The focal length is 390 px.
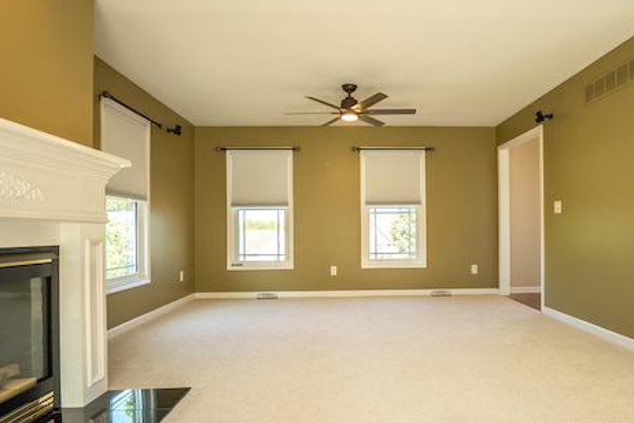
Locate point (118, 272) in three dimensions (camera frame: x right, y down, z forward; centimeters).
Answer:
(-206, 66, 431)

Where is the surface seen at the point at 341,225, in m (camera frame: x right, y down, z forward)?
(0.40, 0.24, 6.02)

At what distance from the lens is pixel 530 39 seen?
3.18 m

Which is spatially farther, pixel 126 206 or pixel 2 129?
pixel 126 206

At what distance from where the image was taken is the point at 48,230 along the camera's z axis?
7.45 feet

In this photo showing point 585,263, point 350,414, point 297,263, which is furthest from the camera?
point 297,263

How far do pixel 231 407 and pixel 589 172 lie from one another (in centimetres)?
379

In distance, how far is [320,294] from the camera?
6.00 meters

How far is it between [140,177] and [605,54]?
4.89 meters

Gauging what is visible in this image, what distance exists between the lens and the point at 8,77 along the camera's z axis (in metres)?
2.13

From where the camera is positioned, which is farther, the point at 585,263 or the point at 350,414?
the point at 585,263

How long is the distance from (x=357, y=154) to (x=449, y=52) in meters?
2.66

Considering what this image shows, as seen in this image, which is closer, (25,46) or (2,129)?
(2,129)

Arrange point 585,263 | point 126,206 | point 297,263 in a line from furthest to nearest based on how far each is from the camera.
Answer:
1. point 297,263
2. point 126,206
3. point 585,263

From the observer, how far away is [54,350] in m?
2.27

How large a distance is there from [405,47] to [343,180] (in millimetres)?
2823

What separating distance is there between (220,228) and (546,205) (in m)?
4.58

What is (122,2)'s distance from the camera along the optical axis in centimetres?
293

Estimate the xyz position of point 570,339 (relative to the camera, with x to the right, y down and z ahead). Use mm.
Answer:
(2354, 1191, 3294)

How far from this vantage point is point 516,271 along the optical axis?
600cm

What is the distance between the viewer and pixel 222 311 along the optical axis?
506cm

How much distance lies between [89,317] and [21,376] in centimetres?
40

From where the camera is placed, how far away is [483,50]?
11.2 feet
